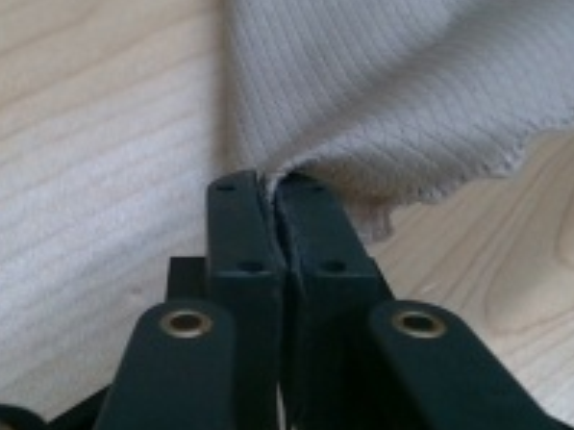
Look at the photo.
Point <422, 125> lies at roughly 0.126 metres from the camera.
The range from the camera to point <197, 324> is 0.074 metres.
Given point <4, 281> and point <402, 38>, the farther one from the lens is point <402, 38>.
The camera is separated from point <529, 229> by 0.172 metres.
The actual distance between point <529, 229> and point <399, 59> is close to 0.055 metres.
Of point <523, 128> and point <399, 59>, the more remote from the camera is point <399, 59>.
